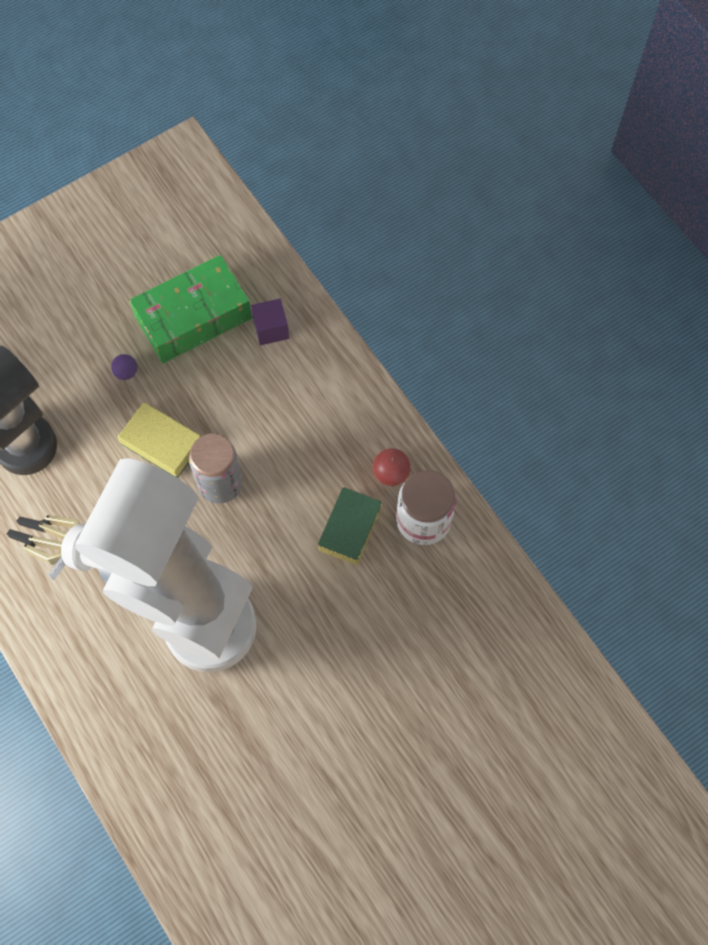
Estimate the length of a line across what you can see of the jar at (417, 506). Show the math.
True span ≈ 8.5 cm
Edge pixels: (397, 504), (453, 510)
Apparent span = √((453 - 397)² + (510 - 504)²) = 56 px
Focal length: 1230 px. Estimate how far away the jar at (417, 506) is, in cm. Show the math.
Depth = focal length × true span / apparent span = 1230 × 8.5 / 56 = 186.7 cm
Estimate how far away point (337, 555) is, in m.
1.90
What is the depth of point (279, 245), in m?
2.12
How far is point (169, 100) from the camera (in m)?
3.19
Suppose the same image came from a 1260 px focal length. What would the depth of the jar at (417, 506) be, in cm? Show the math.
Depth = focal length × true span / apparent span = 1260 × 8.5 / 56 = 191.2 cm
